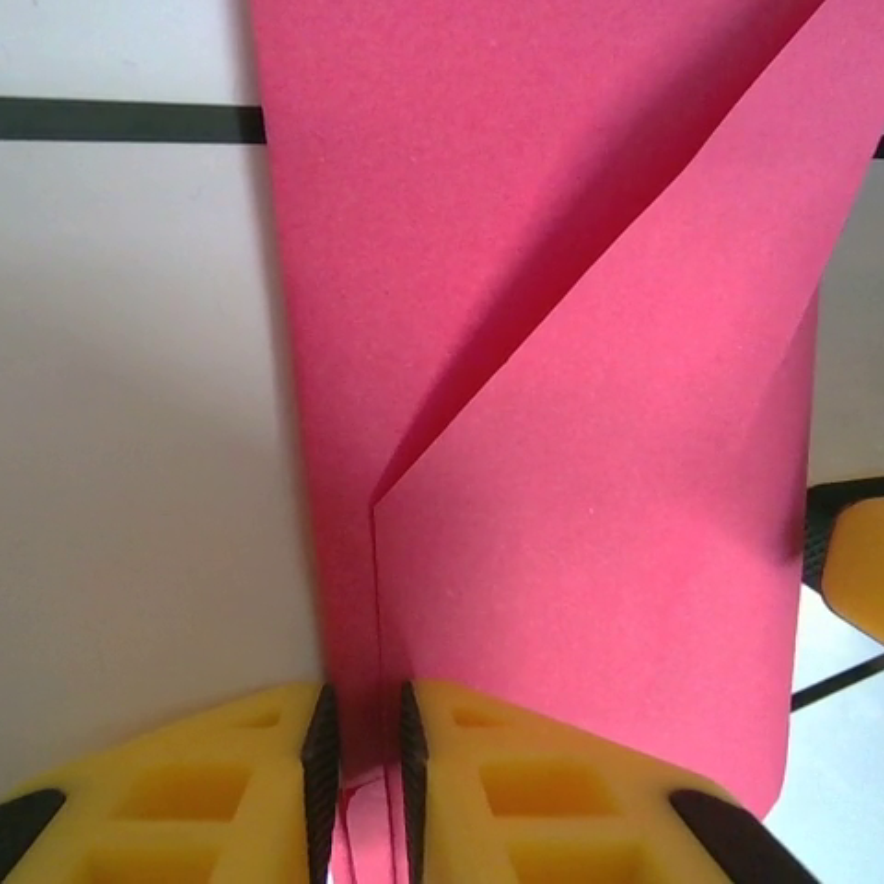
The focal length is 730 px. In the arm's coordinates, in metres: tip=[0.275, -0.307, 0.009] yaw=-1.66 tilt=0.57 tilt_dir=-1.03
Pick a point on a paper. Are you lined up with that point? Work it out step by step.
Paper: pixel (558, 216)
Spot straight below the gripper: (368, 711)
Offset right in the image ≈ 0.026 m
Offset up in the image ≈ 0.064 m
Image right, in the arm's axes = (cos(yaw), sin(yaw)) = (cos(-1.66), sin(-1.66)) = (-0.089, -0.996)
Image up, in the arm's axes = (-sin(yaw), cos(yaw)) = (0.996, -0.089)
Move = offset right × image right + offset up × image up = 0.026 × (-0.089, -0.996) + 0.064 × (0.996, -0.089) = (0.061, -0.032) m
Goal = tip + move = (0.275, -0.307) + (0.061, -0.032) = (0.336, -0.339) m
Distance to move = √(0.061² + (-0.032)²) = 0.069 m
Lined up (within 0.02 m)? 0.069 ≥ 0.02, so no
